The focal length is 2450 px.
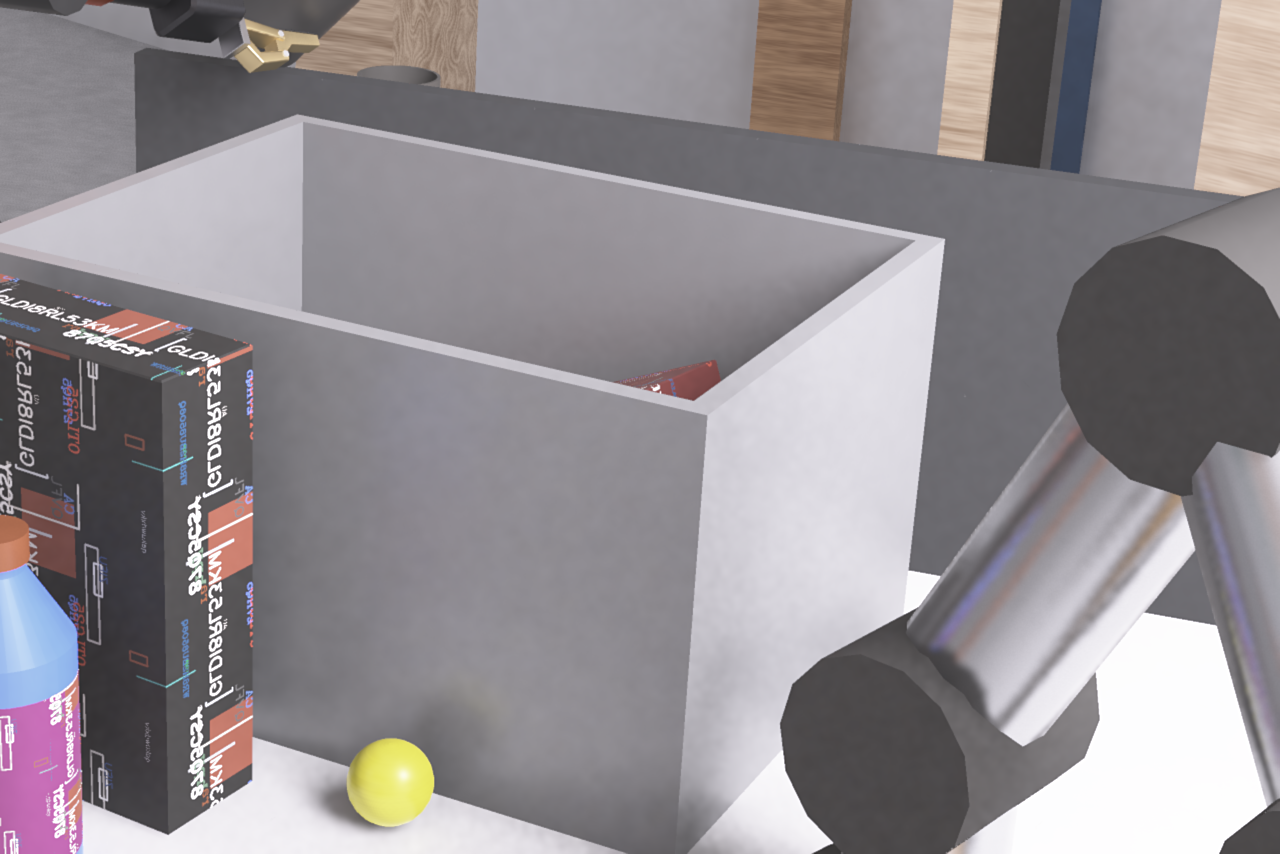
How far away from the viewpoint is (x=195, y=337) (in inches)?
42.23

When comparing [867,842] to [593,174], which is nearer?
[867,842]

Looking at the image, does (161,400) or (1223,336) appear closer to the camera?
(1223,336)

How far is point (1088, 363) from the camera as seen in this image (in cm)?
84.7

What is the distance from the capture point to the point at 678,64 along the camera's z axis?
466.0cm

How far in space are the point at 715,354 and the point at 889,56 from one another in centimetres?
307.9

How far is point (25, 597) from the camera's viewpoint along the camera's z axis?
3.313ft

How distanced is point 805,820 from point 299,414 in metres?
0.303

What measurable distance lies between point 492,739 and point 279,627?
0.392 feet

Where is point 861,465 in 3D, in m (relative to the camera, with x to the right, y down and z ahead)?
(0.111, 0.019, 1.229)

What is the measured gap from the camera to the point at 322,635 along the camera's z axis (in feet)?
3.778

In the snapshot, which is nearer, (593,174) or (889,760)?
(889,760)

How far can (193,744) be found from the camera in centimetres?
110.3

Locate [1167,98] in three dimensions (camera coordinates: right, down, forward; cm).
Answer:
(86.1, -53.6, 399.1)

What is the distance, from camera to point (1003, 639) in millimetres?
920

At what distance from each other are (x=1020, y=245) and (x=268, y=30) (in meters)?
0.537

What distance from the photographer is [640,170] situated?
1752 mm
